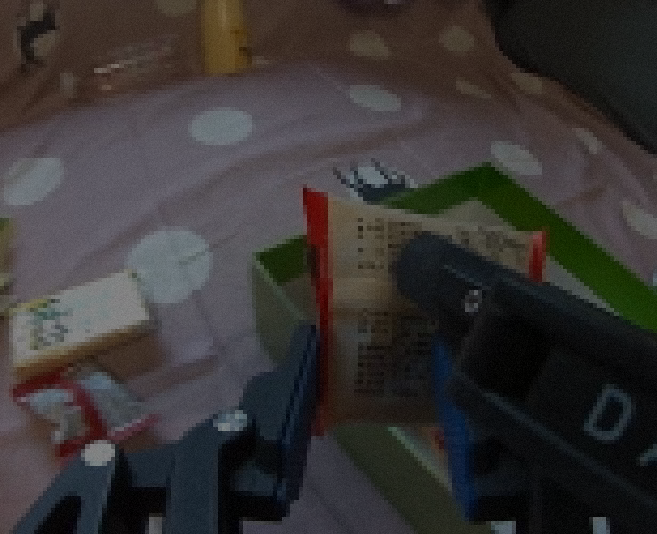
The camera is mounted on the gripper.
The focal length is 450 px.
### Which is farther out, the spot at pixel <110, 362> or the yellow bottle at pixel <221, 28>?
The yellow bottle at pixel <221, 28>.

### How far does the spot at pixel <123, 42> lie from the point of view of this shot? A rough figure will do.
49 cm.

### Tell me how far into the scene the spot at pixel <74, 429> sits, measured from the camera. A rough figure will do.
20 cm.

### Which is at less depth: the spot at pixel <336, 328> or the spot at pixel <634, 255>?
The spot at pixel <336, 328>.

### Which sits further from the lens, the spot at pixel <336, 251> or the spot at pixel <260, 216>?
The spot at pixel <260, 216>.

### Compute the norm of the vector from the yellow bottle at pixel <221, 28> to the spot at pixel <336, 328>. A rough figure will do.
54 cm.

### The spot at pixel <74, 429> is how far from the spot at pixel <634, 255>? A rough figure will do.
51 cm.

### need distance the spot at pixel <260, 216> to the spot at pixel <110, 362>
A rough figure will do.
17 cm.

